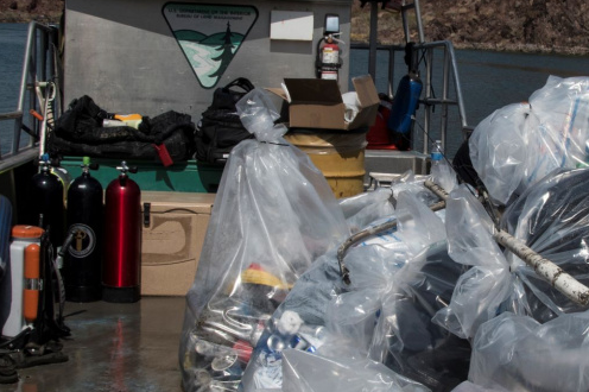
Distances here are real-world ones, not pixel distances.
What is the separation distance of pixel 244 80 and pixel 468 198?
9.65 feet

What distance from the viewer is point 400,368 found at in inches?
119

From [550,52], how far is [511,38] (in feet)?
10.1

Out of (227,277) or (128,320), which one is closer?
(227,277)

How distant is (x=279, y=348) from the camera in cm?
332

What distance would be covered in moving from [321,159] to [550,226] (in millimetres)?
2279

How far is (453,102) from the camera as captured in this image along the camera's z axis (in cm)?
607

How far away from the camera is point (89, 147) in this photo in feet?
18.1

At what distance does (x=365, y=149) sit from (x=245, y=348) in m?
2.32

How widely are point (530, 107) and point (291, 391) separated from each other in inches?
58.2

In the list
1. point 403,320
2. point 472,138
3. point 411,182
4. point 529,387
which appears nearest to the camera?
point 529,387

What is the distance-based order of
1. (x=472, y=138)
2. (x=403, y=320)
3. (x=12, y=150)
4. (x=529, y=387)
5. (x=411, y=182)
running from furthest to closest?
1. (x=12, y=150)
2. (x=411, y=182)
3. (x=472, y=138)
4. (x=403, y=320)
5. (x=529, y=387)

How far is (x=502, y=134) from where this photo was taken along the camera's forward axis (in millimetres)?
3636

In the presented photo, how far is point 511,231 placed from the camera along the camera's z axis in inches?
126

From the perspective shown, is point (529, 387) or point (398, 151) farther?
point (398, 151)

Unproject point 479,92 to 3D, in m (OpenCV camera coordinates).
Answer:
(4.81, -2.72, 26.89)

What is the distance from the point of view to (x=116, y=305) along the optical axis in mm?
5187

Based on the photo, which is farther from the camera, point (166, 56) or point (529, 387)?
point (166, 56)

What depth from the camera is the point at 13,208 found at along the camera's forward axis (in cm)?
533

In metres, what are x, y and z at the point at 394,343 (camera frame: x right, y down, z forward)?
(0.30, 0.44, 3.06)

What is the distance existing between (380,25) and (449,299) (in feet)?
87.9

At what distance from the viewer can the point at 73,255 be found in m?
5.19

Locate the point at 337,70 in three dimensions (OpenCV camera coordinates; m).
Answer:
(0.25, -0.72, 6.01)
